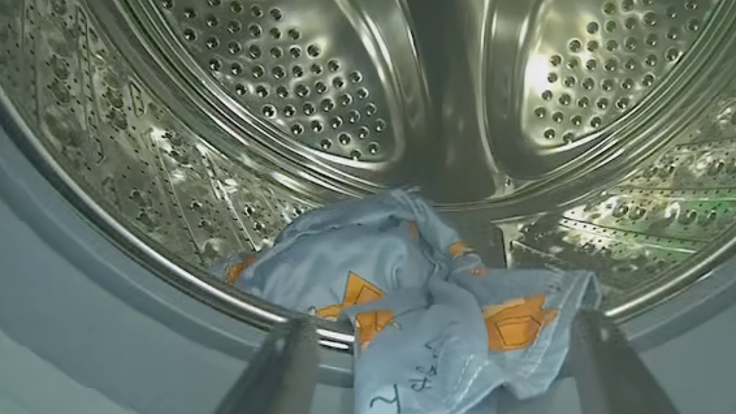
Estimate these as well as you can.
- How far does the spot at (217,248) lie from the point of view of this shot (millimeters)? Tell me briefly.
- Close to 460 mm.
- Say the depth of the spot at (152,261). Use millimeters. Answer in a sentence.
- The spot at (152,261) sits about 265 mm away.
- How far are the spot at (356,90) and the spot at (217,248) from each other (millimeters)? Tell me briefly.
- Close to 171 mm.
- Given 1000 mm, is the spot at (356,90) nearer the camera than that?
- Yes
- depth from camera for the spot at (459,33)
Use millimeters. Tell me briefly.
- Roughly 476 mm from the viewpoint.
- What is the depth value of the spot at (546,408) (millimeters)? Tell me briefly.
- Roughly 234 mm.
- I need the actual distance from the spot at (152,261) to the spot at (643,85), not the on-screen one. Use millimeters. Tell me briefly.
- Estimated: 398 mm.
